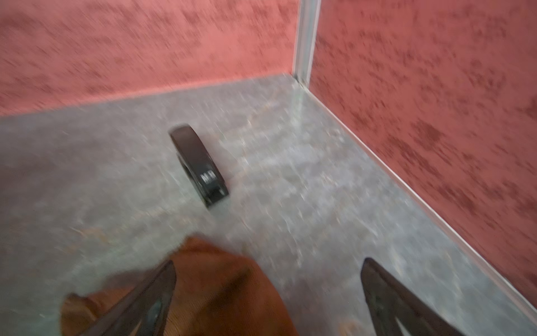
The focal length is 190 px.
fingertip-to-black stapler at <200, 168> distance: 14.4 centimeters
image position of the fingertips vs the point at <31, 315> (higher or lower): higher
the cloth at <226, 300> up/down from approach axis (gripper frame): down: 7.3 centimeters
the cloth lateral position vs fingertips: left: 3.2 centimeters
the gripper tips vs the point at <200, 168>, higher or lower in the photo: lower
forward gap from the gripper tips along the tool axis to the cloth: 2.8 centimeters
